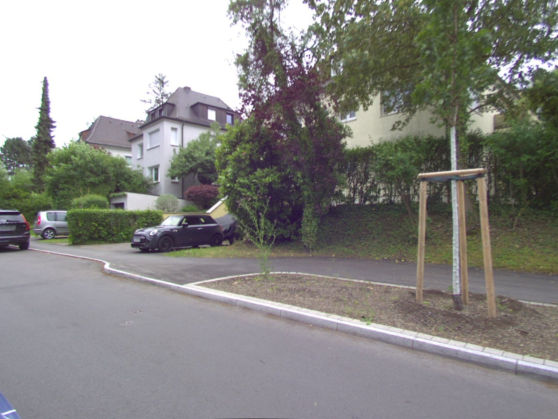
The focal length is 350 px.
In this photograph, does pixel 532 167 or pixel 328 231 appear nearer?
pixel 532 167

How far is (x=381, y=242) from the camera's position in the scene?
10.8 m

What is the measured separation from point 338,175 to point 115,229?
12.0m

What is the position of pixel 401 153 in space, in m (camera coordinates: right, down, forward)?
(3.56, -1.59, 10.40)

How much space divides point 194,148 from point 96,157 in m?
6.95

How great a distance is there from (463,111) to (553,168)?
703 centimetres

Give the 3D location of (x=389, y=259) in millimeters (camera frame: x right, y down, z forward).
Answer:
(2945, 1305, 9517)

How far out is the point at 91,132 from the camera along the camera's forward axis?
130ft

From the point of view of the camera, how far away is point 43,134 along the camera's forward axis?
38727 millimetres

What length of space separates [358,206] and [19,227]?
1392 centimetres

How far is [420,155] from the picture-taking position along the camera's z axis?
10304mm

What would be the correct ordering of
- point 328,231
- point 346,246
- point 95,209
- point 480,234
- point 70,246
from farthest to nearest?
point 95,209 > point 70,246 > point 328,231 > point 346,246 > point 480,234

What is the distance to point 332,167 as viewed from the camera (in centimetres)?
1052

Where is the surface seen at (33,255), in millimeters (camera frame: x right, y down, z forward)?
(-9453, 1712, 12806)

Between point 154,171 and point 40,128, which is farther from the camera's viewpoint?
point 40,128

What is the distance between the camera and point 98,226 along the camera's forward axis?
16543 millimetres

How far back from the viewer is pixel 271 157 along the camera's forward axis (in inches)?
520

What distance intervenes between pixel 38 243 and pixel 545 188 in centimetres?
2156

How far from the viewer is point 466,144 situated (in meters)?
10.0

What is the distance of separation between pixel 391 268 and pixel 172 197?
56.5ft

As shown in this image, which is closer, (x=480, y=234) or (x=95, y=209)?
(x=480, y=234)

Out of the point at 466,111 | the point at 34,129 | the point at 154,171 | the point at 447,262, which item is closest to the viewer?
the point at 466,111

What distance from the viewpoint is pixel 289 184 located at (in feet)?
47.9
